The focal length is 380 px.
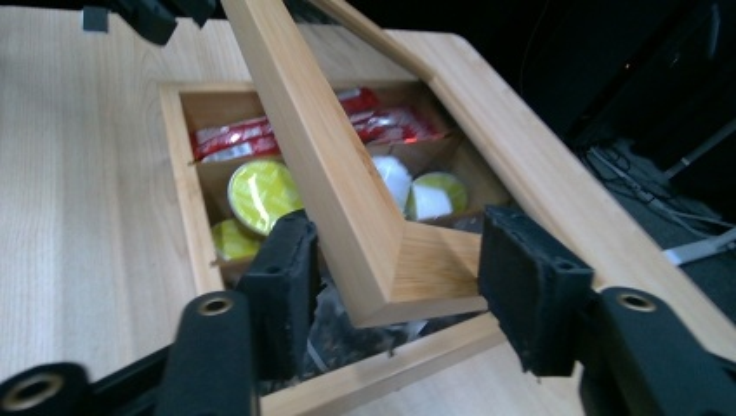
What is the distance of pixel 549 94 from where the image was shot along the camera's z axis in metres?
1.554

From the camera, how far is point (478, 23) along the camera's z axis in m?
1.478

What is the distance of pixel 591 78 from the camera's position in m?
1.417

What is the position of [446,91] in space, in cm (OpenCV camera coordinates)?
(7.2, -10.6, 34.1)

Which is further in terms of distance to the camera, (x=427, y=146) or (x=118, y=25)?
(x=118, y=25)

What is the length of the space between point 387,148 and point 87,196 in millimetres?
220

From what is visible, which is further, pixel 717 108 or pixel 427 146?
pixel 717 108

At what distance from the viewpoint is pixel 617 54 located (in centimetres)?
132.3

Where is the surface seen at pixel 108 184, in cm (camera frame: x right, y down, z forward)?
(-19.3, -1.7, 27.9)

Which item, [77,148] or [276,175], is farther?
[77,148]

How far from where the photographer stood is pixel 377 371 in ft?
0.580

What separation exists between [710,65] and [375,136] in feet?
6.633

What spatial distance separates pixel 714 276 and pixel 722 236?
7.28 inches

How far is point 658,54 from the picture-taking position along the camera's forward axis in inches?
49.93

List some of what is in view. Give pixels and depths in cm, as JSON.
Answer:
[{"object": "lid", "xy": [348, 200], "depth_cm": 9.7}]

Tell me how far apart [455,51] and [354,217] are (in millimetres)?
568

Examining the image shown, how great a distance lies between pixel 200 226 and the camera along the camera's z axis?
19.7 centimetres

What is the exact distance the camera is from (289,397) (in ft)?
0.522
